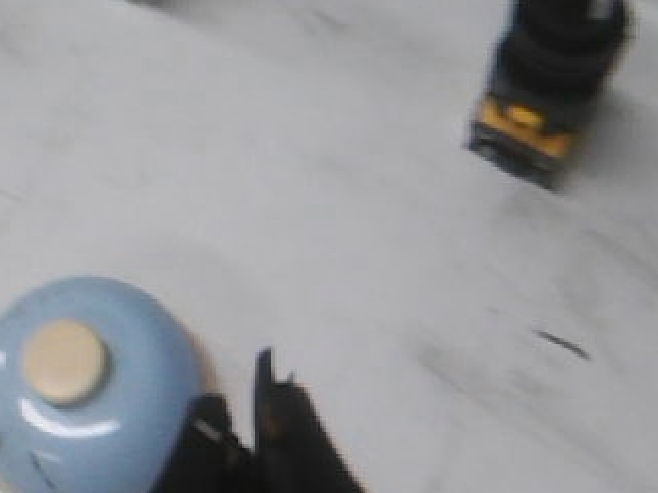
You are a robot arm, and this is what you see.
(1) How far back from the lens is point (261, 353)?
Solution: 0.273 m.
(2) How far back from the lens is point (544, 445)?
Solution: 0.271 m.
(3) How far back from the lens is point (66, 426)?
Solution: 0.230 m.
